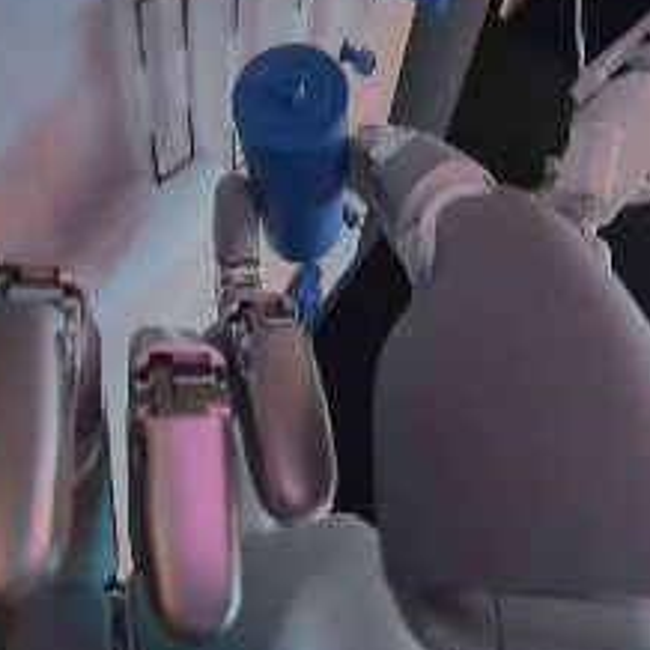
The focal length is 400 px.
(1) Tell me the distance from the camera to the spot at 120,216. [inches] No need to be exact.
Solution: 5 in
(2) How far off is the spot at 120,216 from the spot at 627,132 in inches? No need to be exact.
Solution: 13 in
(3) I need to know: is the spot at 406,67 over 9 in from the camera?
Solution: Yes
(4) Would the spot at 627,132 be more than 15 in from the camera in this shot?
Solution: No
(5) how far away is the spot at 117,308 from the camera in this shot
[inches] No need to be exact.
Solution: 6 in
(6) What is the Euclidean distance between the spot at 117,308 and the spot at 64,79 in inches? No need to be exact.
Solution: 3 in
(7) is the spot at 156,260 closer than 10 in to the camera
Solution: Yes
